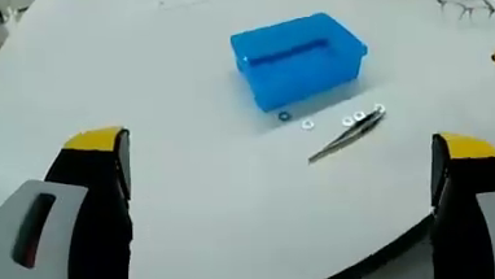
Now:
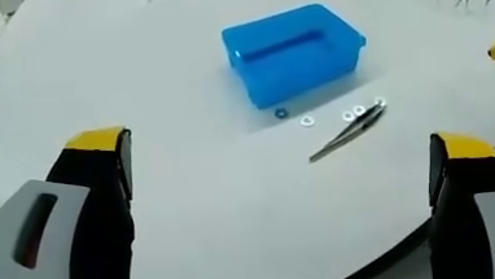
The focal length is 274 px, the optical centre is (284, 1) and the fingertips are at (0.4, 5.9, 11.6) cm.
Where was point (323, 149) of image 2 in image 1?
[321, 151]
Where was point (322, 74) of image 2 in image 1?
[325, 81]
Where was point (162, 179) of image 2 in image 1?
[167, 176]
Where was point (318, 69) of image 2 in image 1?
[321, 75]
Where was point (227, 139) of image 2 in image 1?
[231, 140]
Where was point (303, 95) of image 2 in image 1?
[306, 100]
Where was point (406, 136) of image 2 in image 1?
[404, 142]
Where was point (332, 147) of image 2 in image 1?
[331, 149]
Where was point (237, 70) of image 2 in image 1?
[245, 75]
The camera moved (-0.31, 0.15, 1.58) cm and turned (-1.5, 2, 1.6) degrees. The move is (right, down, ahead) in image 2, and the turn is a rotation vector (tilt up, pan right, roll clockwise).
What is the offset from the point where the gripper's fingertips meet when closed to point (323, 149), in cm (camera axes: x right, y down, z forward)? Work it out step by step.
In image 1: (321, 151)
Lens distortion: too large to triangulate
Depth ≈ 26.7 cm
Right of the camera ≈ 4.3 cm
Down from the camera ≈ 16.3 cm
Offset = (right, down, depth) - fingertips = (4.3, 16.3, 26.7) - (0.4, 5.9, 11.6) = (3.9, 10.4, 15.1) cm
Between the fingers? no
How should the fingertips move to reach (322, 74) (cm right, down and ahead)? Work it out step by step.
In image 1: (325, 81)
Lens distortion: small
Corrected for the turn = (325, 81) rotated by (1.5, -2, -1.6) degrees = (317, 72)
Shift in x = 317 - 322 = -5 px, too small to triangulate
Depth ≈ 34.2 cm
Right of the camera ≈ 4.8 cm
Down from the camera ≈ 9.4 cm
Offset = (right, down, depth) - fingertips = (4.8, 9.4, 34.2) - (0.4, 5.9, 11.6) = (4.4, 3.5, 22.6) cm
Between the fingers? no
